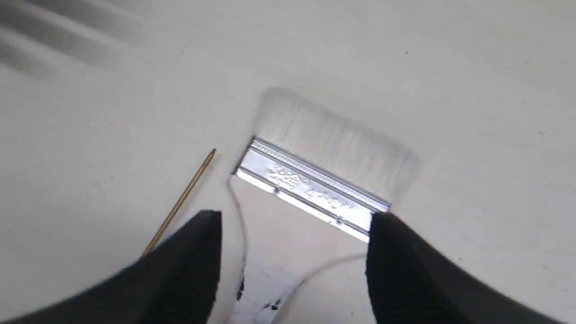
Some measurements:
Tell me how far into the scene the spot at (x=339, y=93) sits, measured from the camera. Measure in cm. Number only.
27.8
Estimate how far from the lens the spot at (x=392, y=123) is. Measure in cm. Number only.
27.2
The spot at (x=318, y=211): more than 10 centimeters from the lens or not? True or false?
true
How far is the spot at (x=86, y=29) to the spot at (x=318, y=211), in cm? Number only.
21.1
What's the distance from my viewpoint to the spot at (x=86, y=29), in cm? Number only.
29.2
